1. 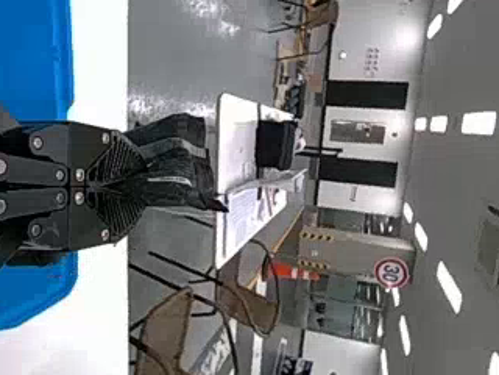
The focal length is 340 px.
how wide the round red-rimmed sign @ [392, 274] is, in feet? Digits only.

1.6

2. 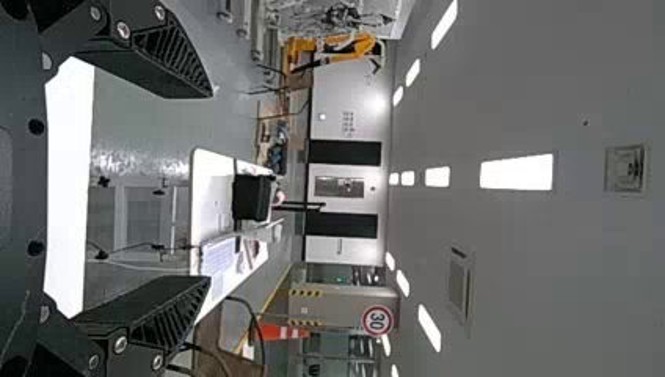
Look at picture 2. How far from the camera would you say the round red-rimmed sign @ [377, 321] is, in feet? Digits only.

16.6

